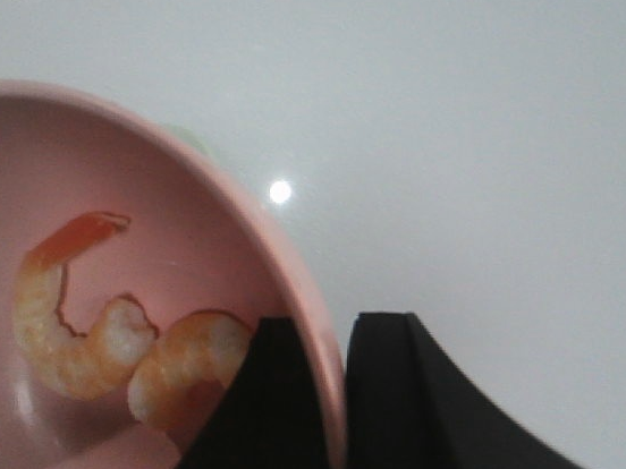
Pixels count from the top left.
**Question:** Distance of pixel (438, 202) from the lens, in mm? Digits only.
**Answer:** 330

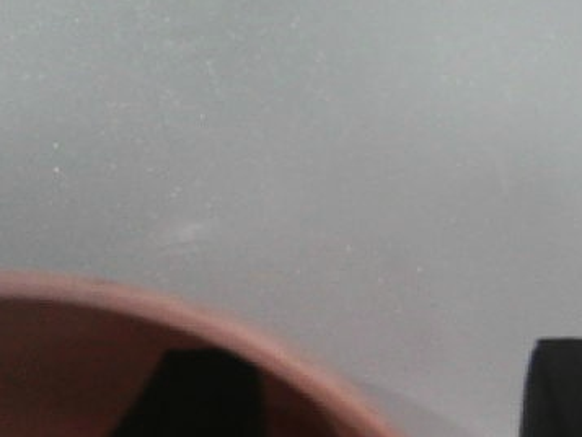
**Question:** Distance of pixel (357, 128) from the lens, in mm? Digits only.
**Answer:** 146

